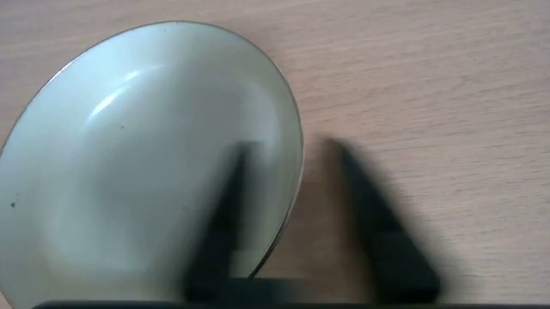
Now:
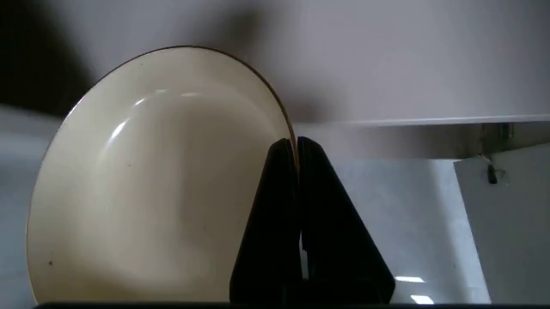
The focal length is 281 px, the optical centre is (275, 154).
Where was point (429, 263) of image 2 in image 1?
out of view
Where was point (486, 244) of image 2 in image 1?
out of view
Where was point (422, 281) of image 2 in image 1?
out of view
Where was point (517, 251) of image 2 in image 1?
out of view
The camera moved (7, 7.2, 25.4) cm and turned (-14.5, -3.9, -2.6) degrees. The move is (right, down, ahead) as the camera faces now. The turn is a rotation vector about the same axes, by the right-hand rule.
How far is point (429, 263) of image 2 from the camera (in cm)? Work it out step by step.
Match in image 1: out of view, so can't triangulate
Depth ≈ 53.7 cm
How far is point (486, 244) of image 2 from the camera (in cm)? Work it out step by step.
Match in image 1: out of view, so can't triangulate
Depth ≈ 40.0 cm
